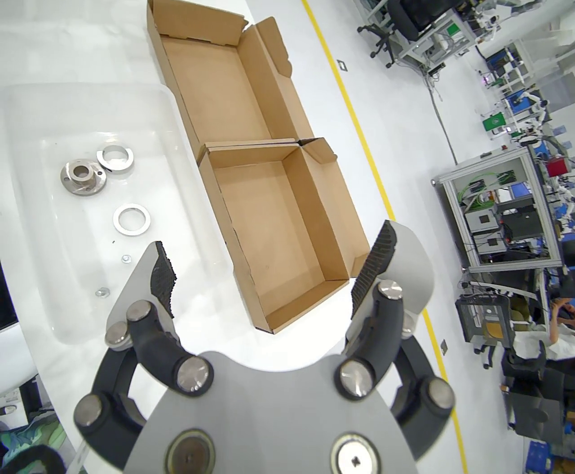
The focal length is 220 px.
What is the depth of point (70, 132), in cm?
31.4
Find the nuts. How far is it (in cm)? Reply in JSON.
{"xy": [126, 256], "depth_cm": 32.2}
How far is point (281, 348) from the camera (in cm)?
41.5
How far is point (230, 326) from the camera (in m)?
0.377
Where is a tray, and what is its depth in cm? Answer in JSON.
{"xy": [41, 269], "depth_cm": 27.0}
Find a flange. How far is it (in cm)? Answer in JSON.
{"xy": [84, 178], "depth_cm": 29.6}
